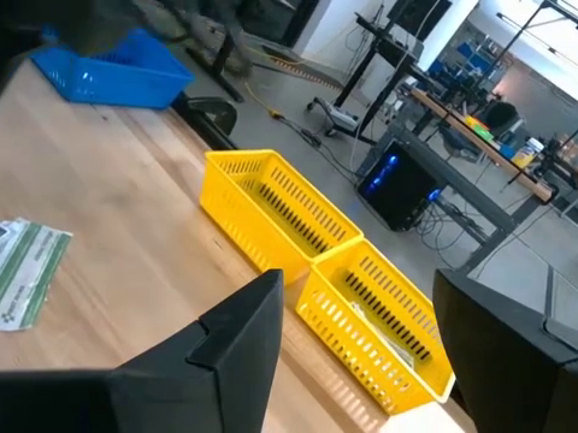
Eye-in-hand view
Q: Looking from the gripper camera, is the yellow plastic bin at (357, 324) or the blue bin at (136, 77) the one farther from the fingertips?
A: blue bin
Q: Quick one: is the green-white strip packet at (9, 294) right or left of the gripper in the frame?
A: left
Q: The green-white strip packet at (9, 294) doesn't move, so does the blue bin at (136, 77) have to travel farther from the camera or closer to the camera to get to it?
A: closer
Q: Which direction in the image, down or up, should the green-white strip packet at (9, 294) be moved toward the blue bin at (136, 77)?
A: up
